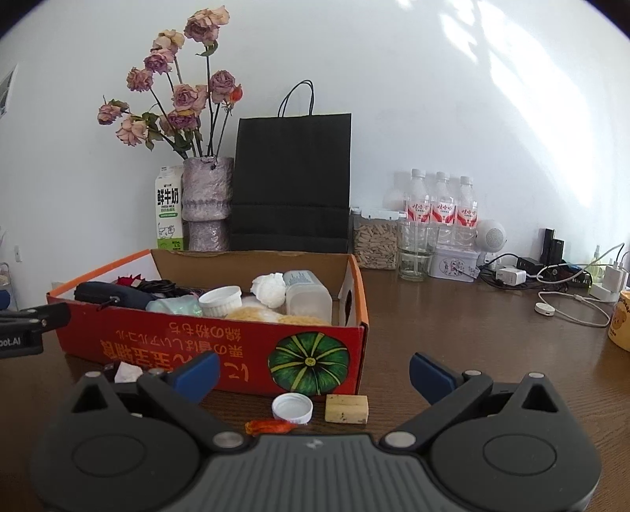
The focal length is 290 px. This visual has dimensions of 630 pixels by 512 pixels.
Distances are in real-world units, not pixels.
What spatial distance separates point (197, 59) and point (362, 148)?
54.0 cm

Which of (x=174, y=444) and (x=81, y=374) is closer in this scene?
(x=174, y=444)

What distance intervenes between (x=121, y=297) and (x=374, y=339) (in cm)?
26.4

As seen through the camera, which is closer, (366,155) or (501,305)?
(501,305)

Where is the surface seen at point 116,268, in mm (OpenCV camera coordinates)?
(-275, -22, 339)

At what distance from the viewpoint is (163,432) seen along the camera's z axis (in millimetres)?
53

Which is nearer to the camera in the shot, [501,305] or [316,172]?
[501,305]

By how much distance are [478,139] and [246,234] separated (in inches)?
24.08

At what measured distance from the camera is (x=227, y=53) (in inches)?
22.77

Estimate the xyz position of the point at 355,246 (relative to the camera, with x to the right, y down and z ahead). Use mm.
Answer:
(84, -79, 603)

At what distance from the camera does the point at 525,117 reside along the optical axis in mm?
535

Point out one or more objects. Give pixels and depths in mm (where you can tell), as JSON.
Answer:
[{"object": "white cap", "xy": [292, 408], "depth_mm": 202}, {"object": "box", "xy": [221, 347]}]

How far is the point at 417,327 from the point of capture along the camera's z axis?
356 mm

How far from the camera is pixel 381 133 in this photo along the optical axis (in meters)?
0.615

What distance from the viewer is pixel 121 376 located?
7.54 inches

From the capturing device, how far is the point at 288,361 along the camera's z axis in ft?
0.673

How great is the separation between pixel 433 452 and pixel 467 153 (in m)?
0.741

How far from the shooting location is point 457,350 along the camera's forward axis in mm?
298
